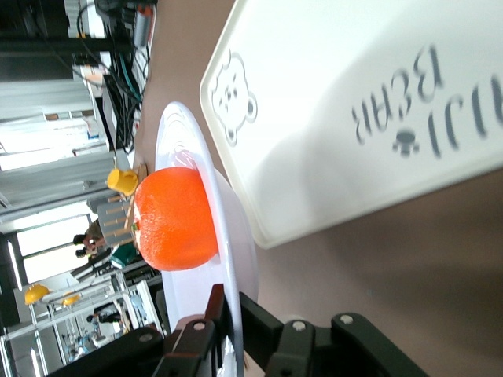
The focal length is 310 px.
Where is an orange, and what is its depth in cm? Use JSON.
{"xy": [174, 221], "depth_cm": 18.6}
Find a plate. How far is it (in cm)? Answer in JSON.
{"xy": [181, 147], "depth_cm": 22.2}
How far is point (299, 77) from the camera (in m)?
0.297
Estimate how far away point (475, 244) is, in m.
0.201
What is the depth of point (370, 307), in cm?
29.6
